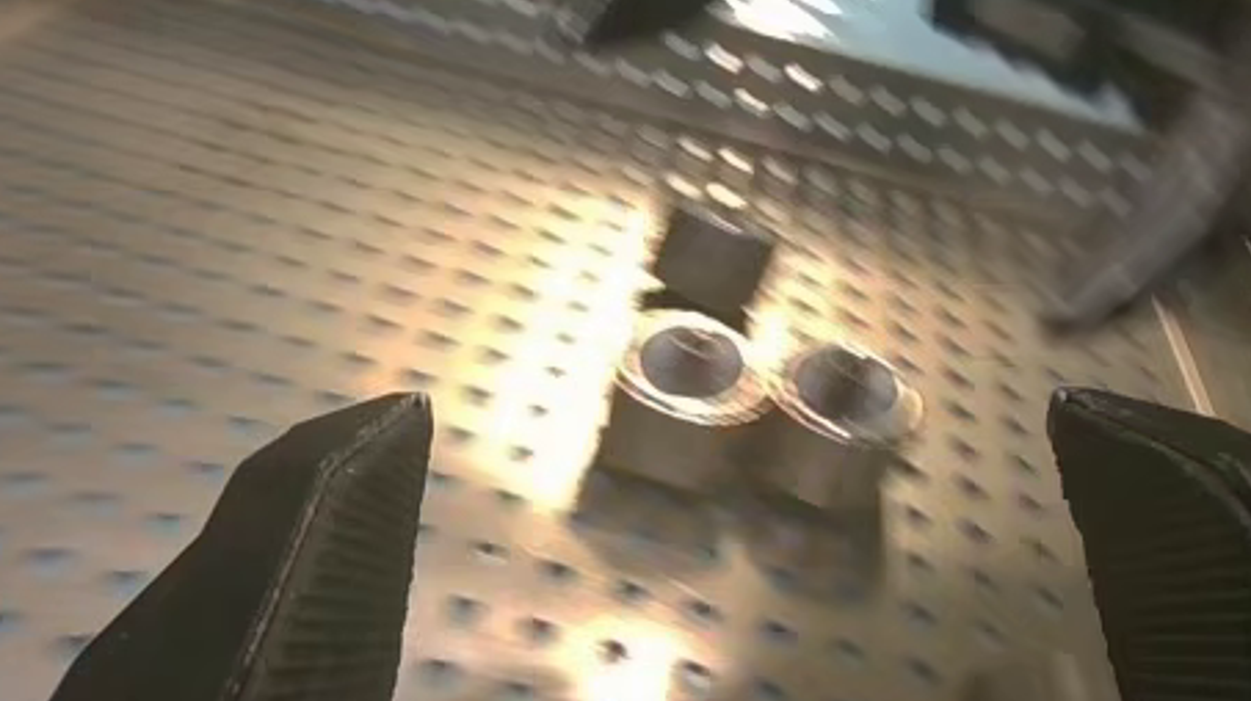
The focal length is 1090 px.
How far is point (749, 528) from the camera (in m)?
0.238
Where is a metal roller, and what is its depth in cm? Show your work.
Pixel: (686, 398)
Edges: (665, 484), (710, 322)
Span in the image = sqrt((710 - 665)^2 + (484 - 322)^2) = 168 px
Actual span: about 3.9 cm
Depth = focal length * actual span / span in the image = 1090 * 3.9 / 168 = 25.3 cm
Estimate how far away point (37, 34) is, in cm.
34.7
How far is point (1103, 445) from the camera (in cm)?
9.3
